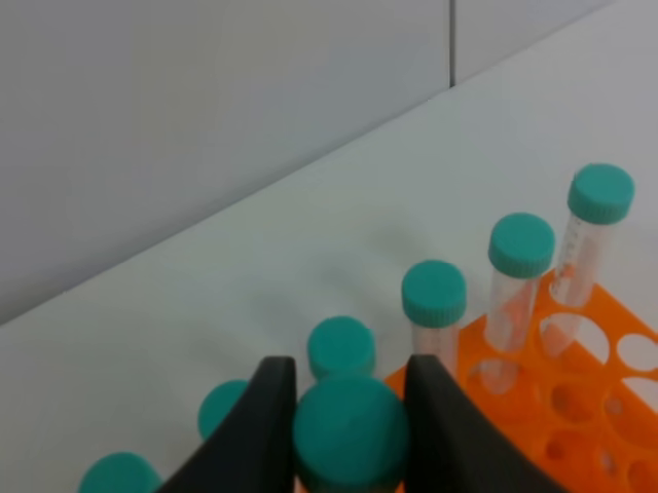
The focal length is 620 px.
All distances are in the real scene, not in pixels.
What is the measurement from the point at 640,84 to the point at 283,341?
321 mm

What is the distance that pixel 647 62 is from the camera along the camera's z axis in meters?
0.471

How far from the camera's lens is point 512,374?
251 millimetres

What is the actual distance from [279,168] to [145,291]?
123 mm

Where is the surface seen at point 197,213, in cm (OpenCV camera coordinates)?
(-8.5, -2.0, 41.0)

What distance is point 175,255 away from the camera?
1.275ft

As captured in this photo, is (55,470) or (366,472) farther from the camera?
(55,470)

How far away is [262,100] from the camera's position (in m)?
0.387

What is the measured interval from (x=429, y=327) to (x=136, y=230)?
9.82 inches

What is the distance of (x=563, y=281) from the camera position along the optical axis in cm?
24.5

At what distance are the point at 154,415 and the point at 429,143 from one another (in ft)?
0.817

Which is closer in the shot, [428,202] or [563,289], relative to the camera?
[563,289]

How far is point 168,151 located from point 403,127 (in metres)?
0.170

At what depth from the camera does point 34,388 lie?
1.097ft

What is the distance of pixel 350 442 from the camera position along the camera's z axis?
0.100m

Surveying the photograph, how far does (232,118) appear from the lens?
0.382m

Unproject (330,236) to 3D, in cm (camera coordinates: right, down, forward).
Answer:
(0.2, -0.4, 38.0)

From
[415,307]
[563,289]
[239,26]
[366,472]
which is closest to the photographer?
[366,472]

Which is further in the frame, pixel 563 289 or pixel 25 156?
pixel 25 156

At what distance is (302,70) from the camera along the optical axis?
1.292 ft

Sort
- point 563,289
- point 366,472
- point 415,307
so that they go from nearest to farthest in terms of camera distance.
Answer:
1. point 366,472
2. point 415,307
3. point 563,289

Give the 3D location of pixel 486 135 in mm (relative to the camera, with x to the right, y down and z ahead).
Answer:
(109, -74, 428)

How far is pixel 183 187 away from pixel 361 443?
0.313 meters
